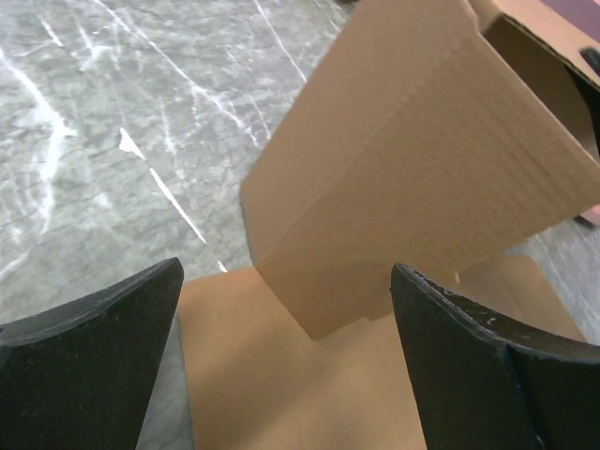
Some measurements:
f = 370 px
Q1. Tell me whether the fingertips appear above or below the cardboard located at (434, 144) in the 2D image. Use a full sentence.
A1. In the 2D image, the fingertips are below the cardboard located at (434, 144).

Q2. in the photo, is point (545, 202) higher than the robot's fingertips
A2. Yes.

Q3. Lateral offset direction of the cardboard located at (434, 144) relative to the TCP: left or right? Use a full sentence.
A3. To grasp the cardboard located at (434, 144), the jaws have to slide right.

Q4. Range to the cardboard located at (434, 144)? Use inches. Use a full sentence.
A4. The cardboard located at (434, 144) is at a depth of 5.1 in.

